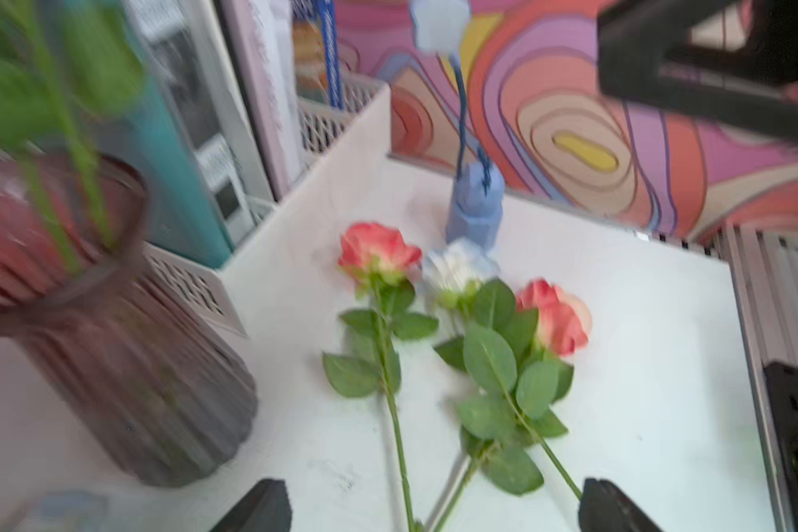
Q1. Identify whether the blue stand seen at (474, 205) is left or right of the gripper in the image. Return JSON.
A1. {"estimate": "right"}

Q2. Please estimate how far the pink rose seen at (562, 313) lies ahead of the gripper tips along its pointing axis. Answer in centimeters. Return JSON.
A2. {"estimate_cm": 25.1}

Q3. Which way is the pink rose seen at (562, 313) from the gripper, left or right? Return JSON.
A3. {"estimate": "right"}

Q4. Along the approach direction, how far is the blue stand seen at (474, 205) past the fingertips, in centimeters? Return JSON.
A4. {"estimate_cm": 35.2}

